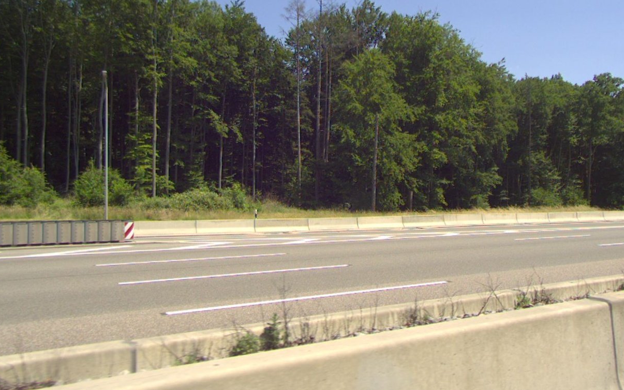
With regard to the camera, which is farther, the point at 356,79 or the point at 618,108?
the point at 618,108

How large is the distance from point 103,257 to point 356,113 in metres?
47.8

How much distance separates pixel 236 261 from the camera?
45.0 feet

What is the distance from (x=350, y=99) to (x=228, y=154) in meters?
25.9

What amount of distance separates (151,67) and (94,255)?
4634 centimetres

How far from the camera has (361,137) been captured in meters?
56.9

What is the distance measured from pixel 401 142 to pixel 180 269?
50.5 metres

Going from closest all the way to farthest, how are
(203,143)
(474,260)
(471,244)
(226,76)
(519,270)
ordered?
(519,270), (474,260), (471,244), (226,76), (203,143)

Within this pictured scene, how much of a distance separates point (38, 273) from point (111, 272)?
1.62m

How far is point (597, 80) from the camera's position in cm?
8170

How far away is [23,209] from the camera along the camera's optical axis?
37.8m

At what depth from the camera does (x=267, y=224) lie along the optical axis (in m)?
31.1

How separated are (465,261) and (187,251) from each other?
8.57 m

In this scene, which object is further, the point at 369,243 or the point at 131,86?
the point at 131,86

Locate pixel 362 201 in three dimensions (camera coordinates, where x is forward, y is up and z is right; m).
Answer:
(57.62, -0.67, 5.70)

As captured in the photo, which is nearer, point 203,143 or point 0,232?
point 0,232

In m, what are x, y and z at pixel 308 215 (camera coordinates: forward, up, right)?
(32.24, -1.28, -0.24)

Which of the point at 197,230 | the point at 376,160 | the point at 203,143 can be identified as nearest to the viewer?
the point at 197,230

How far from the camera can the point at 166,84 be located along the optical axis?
64.1 meters

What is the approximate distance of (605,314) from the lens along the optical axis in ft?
10.3

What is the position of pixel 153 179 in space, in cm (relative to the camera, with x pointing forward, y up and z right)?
(6260, 187, -1972)

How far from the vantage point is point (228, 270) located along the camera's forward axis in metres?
12.0

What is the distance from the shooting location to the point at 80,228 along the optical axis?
20.1 metres
